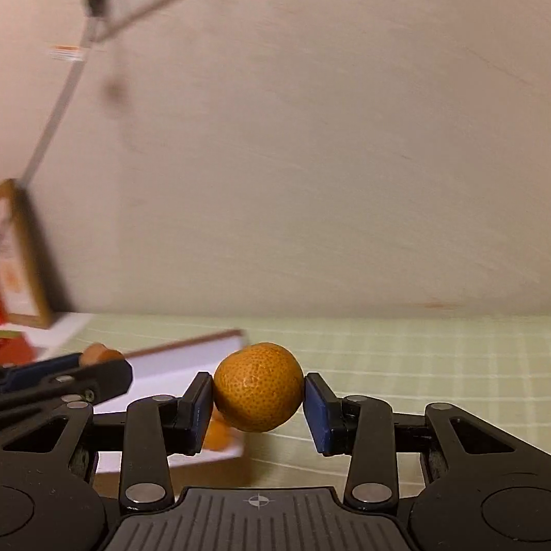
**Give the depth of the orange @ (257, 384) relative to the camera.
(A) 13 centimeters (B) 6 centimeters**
(A) 13 centimeters

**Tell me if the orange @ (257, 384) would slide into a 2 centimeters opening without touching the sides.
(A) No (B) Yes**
(A) No

